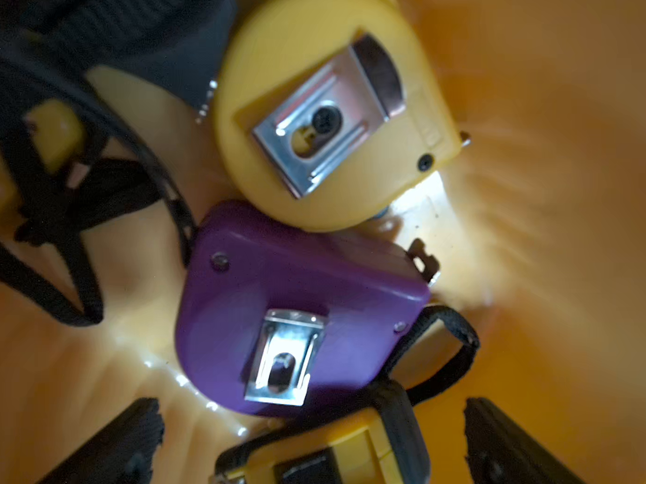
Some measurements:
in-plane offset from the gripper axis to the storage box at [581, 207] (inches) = right 2.7, up 2.3
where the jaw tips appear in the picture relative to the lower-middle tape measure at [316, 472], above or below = above
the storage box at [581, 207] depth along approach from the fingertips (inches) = 0.4
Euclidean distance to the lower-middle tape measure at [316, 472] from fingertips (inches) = 0.7
